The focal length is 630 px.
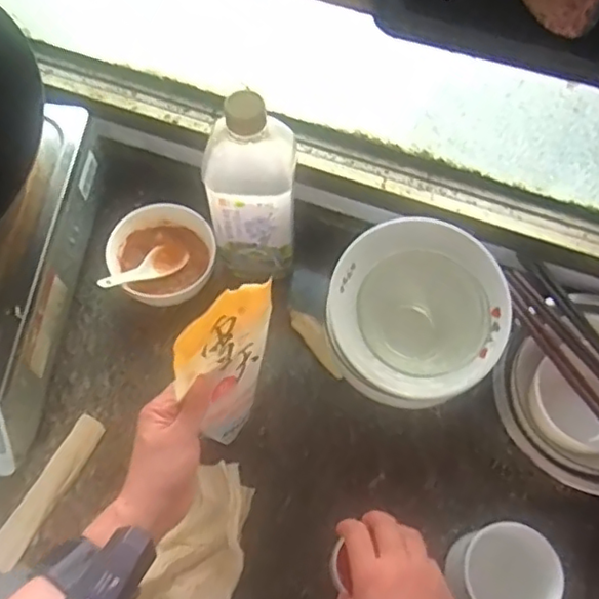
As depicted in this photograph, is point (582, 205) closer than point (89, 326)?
Yes

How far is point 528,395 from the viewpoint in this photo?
0.614m

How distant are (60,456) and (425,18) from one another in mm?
516

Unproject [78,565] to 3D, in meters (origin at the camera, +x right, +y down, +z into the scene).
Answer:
(-0.152, 0.183, 0.433)

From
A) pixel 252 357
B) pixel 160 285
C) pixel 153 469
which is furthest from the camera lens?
pixel 160 285

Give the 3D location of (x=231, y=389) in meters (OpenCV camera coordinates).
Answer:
(-0.061, 0.081, 0.567)

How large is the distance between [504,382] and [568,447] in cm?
8.3

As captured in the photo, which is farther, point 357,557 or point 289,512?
point 289,512

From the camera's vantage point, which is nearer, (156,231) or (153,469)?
(153,469)

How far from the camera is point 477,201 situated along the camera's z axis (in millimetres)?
636

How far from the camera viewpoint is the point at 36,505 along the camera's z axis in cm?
60.9

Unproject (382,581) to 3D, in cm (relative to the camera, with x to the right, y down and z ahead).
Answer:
(6.1, 20.7, 46.3)

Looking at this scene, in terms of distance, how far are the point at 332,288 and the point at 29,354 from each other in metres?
0.293

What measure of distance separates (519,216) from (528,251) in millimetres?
36

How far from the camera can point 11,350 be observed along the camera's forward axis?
560mm

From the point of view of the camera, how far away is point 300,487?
629mm

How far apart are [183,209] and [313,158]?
6.34 inches

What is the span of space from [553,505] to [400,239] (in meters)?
0.305

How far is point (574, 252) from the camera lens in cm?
61.5

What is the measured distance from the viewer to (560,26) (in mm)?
365

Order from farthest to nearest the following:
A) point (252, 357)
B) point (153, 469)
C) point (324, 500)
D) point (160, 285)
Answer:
1. point (160, 285)
2. point (324, 500)
3. point (252, 357)
4. point (153, 469)

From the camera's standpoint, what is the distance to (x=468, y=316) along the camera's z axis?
0.613 m

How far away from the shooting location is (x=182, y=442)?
496 millimetres
